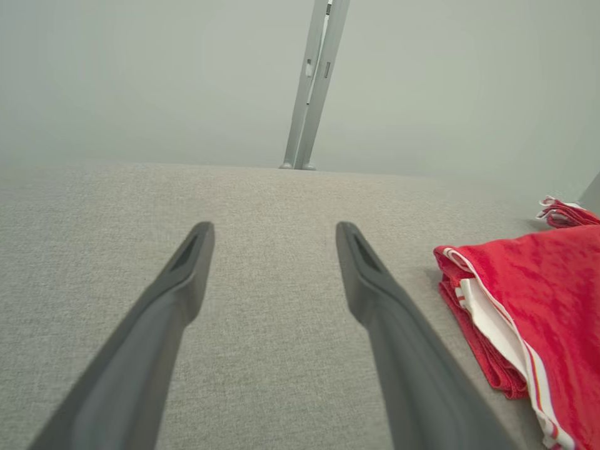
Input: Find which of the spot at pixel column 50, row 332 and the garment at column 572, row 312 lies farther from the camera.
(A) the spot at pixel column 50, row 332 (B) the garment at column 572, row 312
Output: (B)
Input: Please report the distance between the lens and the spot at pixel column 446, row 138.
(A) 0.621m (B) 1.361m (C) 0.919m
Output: (C)
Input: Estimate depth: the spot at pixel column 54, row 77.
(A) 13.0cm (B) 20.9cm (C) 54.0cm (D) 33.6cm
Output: (C)
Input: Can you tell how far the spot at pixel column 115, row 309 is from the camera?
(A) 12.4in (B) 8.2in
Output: (B)
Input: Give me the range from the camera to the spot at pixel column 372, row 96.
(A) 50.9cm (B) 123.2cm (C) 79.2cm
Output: (C)
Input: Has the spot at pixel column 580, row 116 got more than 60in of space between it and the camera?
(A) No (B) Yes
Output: (A)
